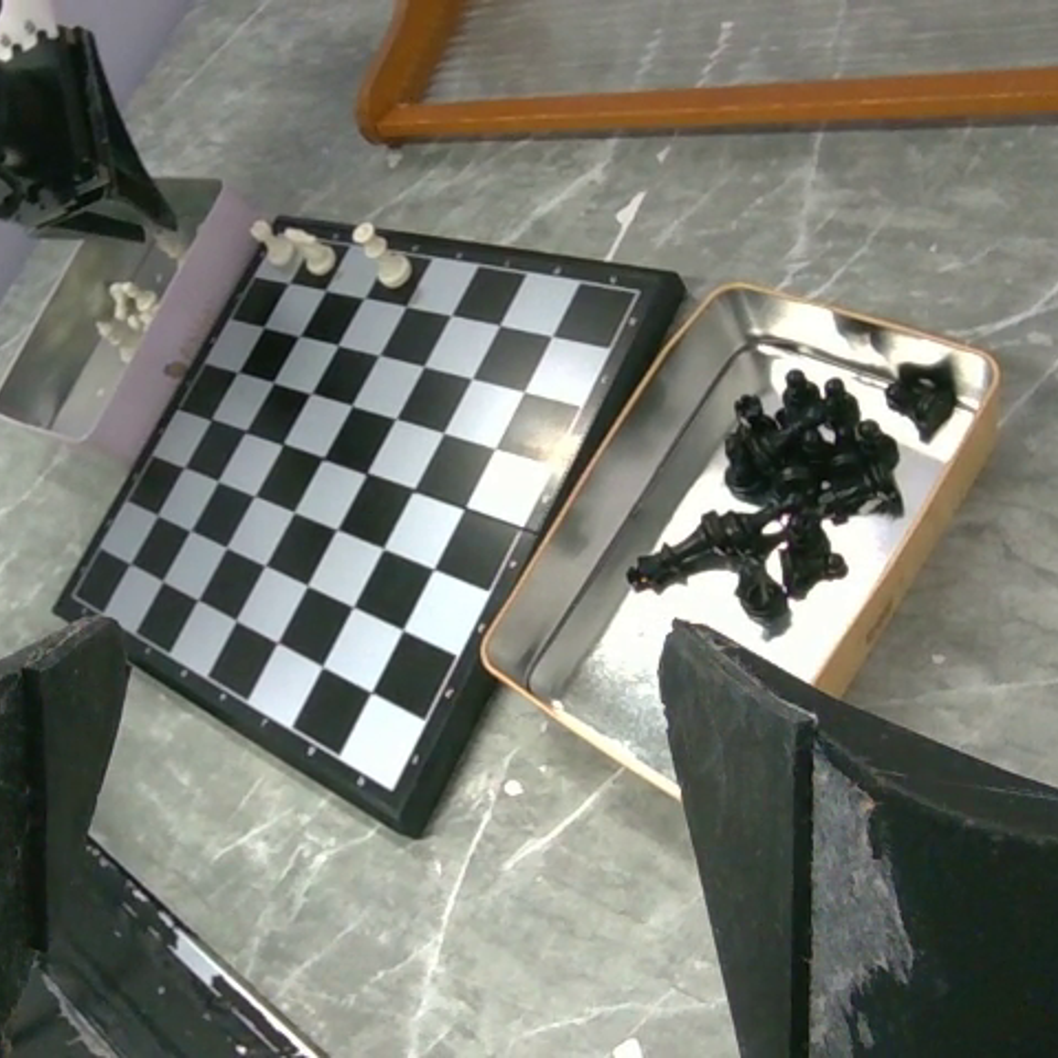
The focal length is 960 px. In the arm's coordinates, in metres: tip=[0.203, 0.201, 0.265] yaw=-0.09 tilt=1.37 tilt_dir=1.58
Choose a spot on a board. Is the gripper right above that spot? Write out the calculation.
Board: at (353, 472)
Spot straight below the gripper: (735, 861)
Offset right in the picture: about -0.160 m
Offset up in the picture: about 0.198 m
Picture right, in the arm's axes = (cos(yaw), sin(yaw)) = (cos(-0.09), sin(-0.09)) = (0.996, -0.090)
Picture up, in the arm's axes = (-sin(yaw), cos(yaw)) = (0.090, 0.996)
Move = offset right * picture right + offset up * picture up = -0.160 * (0.996, -0.090) + 0.198 * (0.090, 0.996) = (-0.142, 0.212) m
Target = tip + move = (0.203, 0.201) + (-0.142, 0.212) = (0.061, 0.413) m
Distance to move = sqrt((-0.142)^2 + 0.212^2) = 0.255 m
Lined up (within 0.02 m)? 0.255 >= 0.02, so no
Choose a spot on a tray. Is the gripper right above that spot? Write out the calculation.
Tray: at (576, 638)
Spot straight below the gripper: (735, 861)
Offset right in the picture: about -0.054 m
Offset up in the picture: about 0.096 m
Picture right, in the arm's axes = (cos(yaw), sin(yaw)) = (cos(-0.09), sin(-0.09)) = (0.996, -0.090)
Picture up, in the arm's axes = (-sin(yaw), cos(yaw)) = (0.090, 0.996)
Move = offset right * picture right + offset up * picture up = -0.054 * (0.996, -0.090) + 0.096 * (0.090, 0.996) = (-0.045, 0.100) m
Target = tip + move = (0.203, 0.201) + (-0.045, 0.100) = (0.158, 0.301) m
Distance to move = sqrt((-0.045)^2 + 0.100^2) = 0.110 m
Lined up (within 0.02 m)? 0.110 >= 0.02, so no
